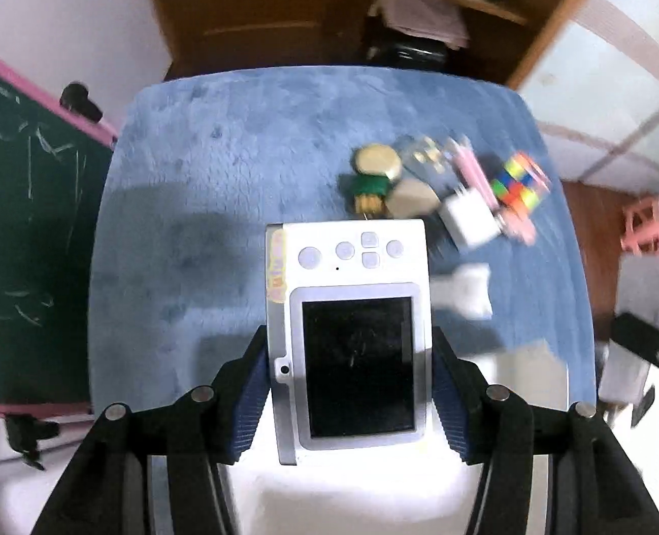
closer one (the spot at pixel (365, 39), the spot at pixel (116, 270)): The spot at pixel (116, 270).
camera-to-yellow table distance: Yellow table not found.
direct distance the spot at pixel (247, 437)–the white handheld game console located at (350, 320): 0.048 m.
